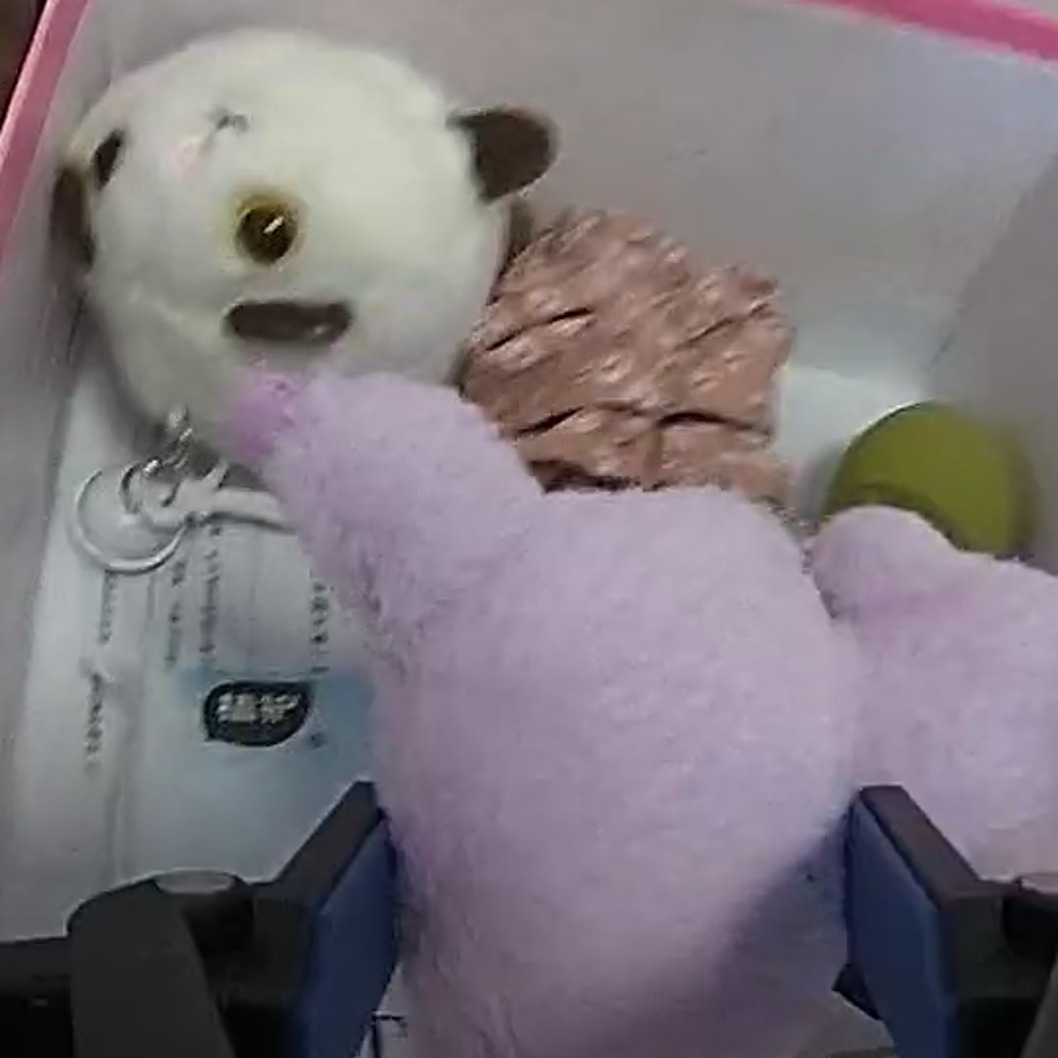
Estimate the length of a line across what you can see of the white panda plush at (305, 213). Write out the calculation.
Actual span ≈ 8.0 cm
Edge pixels: (77, 266), (551, 158)
Span in pixels = √((551 − 77)² + (266 − 158)²) = 486 px
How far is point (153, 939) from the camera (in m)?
0.10
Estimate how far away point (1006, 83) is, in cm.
28.3
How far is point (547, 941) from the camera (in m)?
0.14
